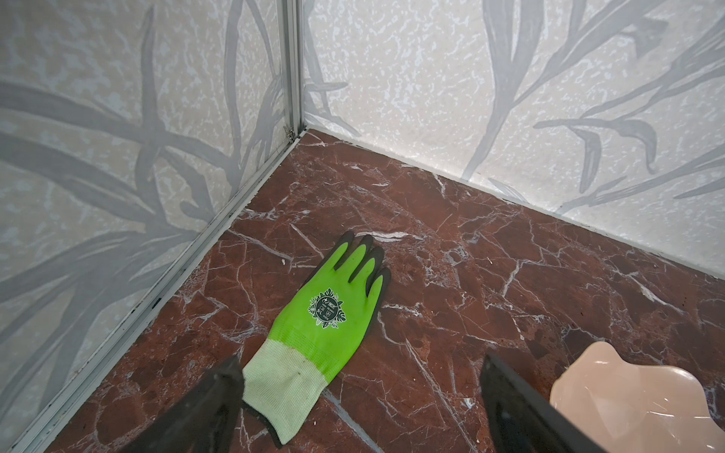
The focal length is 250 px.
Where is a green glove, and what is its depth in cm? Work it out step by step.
Location: (310, 345)
Opposite edges: (282, 310), (349, 358)
Apparent size = sqrt((349 - 282)**2 + (358 - 310)**2) = 82 px
Real size ~ 9.3 cm
Depth = focal length * real size / apparent size = 250 * 9.3 / 82 = 28.4 cm
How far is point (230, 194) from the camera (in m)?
0.459
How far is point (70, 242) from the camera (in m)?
0.247
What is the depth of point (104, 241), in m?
0.278
